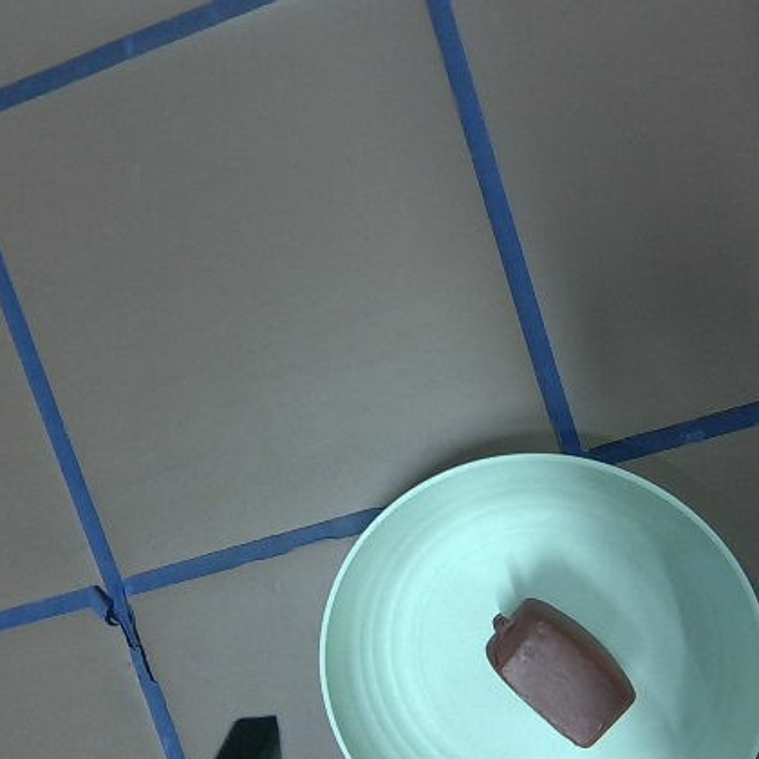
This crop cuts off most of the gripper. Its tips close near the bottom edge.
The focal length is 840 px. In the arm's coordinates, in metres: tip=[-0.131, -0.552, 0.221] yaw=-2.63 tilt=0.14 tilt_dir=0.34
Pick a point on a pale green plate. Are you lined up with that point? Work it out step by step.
Pale green plate: at (579, 534)
Spot straight below the gripper: (563, 518)
Error right in the image ≈ 0.007 m
Error up in the image ≈ -0.008 m
Image right, in the arm's axes = (cos(yaw), sin(yaw)) = (cos(-2.63), sin(-2.63)) = (-0.872, -0.490)
Image up, in the arm's axes = (-sin(yaw), cos(yaw)) = (0.490, -0.872)
Move = error right * image right + error up * image up = 0.007 * (-0.872, -0.490) + (-0.008) * (0.490, -0.872) = (-0.010, 0.004) m
New position = tip + move = (-0.131, -0.552) + (-0.010, 0.004) = (-0.141, -0.548) m
Distance to move = sqrt((-0.010)^2 + 0.004^2) = 0.011 m
Lined up (within 0.02 m)? 0.011 < 0.02, so yes
